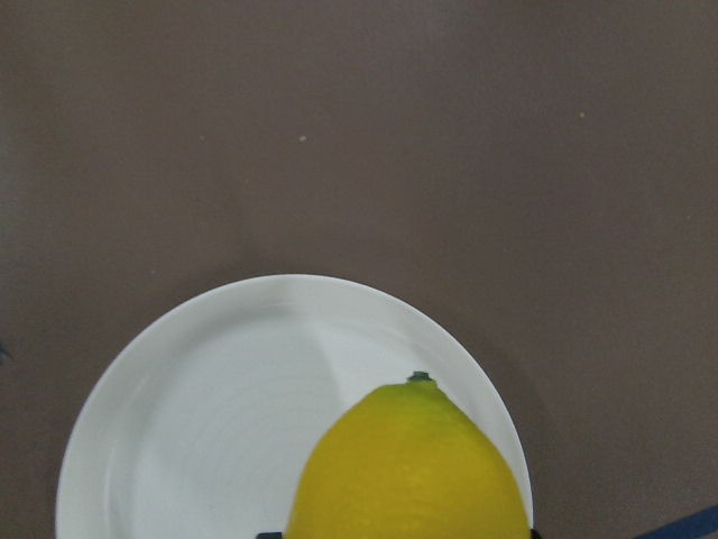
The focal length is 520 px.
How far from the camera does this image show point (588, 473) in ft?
0.72

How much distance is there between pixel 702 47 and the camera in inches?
9.77

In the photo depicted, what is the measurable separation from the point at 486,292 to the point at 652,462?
0.328 feet

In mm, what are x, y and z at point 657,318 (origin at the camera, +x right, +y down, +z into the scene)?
(132, 21, 230)

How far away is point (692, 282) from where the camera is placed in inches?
9.16

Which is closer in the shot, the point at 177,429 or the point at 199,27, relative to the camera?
the point at 177,429

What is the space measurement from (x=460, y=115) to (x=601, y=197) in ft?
0.24

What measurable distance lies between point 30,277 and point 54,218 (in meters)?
0.03

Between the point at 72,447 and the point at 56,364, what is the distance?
0.124 ft

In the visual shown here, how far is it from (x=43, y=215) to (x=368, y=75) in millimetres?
162

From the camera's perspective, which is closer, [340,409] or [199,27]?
[340,409]

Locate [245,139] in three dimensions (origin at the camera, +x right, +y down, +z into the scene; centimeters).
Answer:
(-5.2, -6.1, 24.0)

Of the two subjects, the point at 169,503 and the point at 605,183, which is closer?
the point at 169,503

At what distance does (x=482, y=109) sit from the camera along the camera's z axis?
0.797 ft

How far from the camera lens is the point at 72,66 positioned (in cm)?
24.4

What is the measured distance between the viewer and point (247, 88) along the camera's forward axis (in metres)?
0.24

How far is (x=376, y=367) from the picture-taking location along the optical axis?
0.23 m

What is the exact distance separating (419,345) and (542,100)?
0.13 m

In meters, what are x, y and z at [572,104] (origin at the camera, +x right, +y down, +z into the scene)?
(0.100, -0.078, 0.243)

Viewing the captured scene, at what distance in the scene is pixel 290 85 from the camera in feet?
0.80

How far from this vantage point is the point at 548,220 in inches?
9.30
